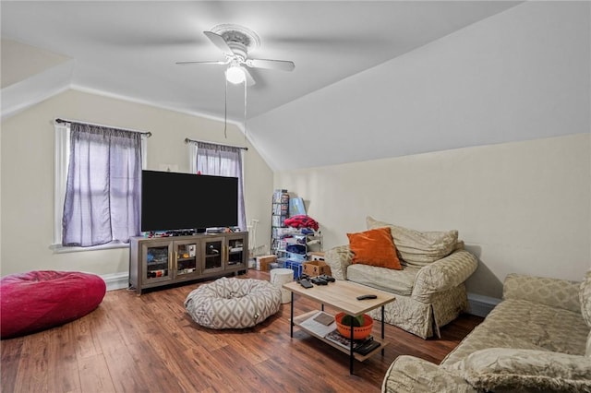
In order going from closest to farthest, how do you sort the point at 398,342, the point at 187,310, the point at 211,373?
the point at 211,373 < the point at 398,342 < the point at 187,310

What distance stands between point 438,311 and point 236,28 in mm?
2969

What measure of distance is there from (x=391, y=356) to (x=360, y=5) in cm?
262

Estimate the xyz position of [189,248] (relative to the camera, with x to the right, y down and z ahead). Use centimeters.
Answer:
(-148, 73, 390)

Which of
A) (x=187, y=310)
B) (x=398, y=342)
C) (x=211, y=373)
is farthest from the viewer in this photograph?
(x=187, y=310)

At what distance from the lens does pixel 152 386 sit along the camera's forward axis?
181 centimetres

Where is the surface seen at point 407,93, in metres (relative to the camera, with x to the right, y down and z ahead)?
(1.20, -1.10, 2.96)

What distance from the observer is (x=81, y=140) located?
3482 millimetres

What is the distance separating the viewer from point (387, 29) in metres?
2.20

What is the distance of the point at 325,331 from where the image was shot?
2.29 m

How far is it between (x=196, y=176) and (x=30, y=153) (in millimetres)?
1841

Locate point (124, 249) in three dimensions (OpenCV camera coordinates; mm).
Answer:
(-2363, 732, 3832)

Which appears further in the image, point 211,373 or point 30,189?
point 30,189

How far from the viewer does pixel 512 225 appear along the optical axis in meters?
2.81

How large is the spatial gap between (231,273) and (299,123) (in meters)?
2.57

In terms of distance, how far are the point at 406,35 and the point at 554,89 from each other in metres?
1.32

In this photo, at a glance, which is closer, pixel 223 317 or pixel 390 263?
pixel 223 317

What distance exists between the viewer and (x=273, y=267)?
15.4 feet

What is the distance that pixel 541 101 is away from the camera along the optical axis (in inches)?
95.4

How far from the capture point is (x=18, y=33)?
7.75 feet

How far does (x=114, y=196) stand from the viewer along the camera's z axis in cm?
372

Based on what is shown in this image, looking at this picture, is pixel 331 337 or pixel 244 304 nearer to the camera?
pixel 331 337

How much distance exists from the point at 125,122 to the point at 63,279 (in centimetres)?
214
